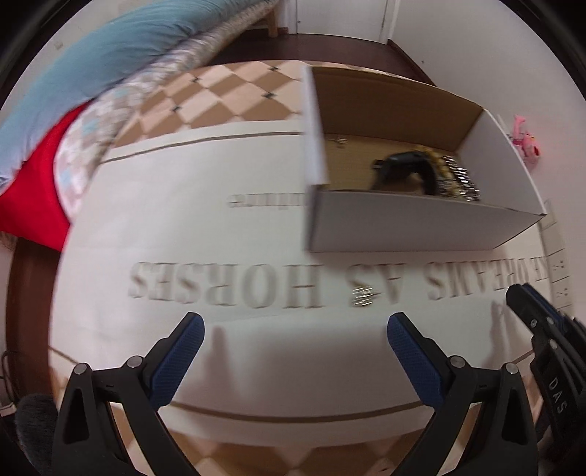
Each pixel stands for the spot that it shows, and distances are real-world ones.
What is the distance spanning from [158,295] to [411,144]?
0.263 meters

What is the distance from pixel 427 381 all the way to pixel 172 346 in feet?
0.334

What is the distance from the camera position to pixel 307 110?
10.2 centimetres

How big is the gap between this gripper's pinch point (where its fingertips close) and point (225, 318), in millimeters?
46

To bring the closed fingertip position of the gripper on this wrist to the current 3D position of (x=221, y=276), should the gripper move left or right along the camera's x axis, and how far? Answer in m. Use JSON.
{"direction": "left", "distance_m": 0.050}

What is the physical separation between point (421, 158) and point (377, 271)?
0.094m

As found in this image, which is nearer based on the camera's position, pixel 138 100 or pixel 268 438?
pixel 268 438

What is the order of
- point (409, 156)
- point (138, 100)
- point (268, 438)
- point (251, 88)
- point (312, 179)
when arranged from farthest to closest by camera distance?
point (138, 100) → point (251, 88) → point (409, 156) → point (268, 438) → point (312, 179)

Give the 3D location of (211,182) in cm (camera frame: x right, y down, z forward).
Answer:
(-7.0, -5.5, 17.3)

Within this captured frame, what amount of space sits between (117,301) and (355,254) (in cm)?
18.9

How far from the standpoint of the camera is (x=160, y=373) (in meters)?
0.062

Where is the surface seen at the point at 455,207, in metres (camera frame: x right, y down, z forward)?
(0.078, -0.020, 0.087)

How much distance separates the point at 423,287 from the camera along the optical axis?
14.2cm

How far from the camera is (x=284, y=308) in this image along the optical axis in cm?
13.8

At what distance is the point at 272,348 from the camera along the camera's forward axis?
12.9cm

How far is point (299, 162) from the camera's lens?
18.0cm

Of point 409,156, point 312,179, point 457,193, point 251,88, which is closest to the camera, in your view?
point 312,179

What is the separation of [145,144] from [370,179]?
24.5 centimetres

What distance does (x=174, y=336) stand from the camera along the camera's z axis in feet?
0.273

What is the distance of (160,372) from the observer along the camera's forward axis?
6.2cm

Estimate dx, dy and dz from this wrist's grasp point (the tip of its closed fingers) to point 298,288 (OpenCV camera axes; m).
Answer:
(0.002, -0.009, 0.012)

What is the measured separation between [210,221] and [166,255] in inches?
1.72

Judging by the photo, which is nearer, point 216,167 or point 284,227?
point 284,227

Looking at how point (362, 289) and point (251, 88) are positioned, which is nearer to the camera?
point (362, 289)

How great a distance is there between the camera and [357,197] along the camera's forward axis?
0.287 feet

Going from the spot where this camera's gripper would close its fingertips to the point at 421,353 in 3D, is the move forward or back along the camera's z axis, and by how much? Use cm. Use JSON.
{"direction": "back", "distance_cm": 5.8}

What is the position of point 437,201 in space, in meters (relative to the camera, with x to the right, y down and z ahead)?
(0.064, -0.021, 0.085)
